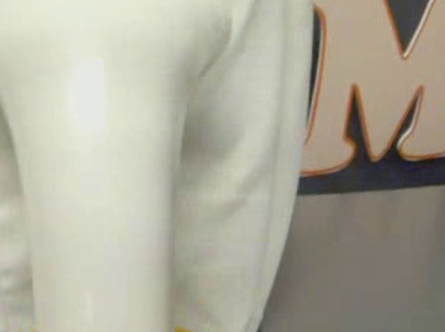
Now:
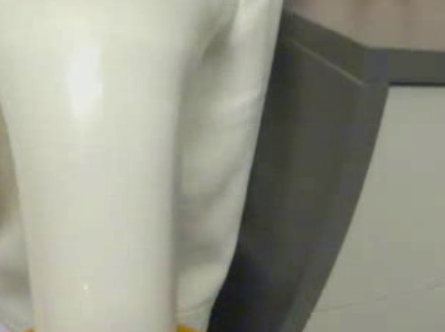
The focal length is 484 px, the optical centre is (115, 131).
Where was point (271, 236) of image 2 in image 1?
out of view
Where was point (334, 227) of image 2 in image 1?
out of view
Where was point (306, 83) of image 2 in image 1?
out of view
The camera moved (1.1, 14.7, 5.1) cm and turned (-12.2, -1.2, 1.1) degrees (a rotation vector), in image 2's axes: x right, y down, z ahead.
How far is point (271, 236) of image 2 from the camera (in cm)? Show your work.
Match in image 1: out of view, so can't triangulate
Estimated depth ≈ 23.9 cm
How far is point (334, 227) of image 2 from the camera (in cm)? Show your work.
Match in image 1: out of view, so can't triangulate
Estimated depth ≈ 20.3 cm
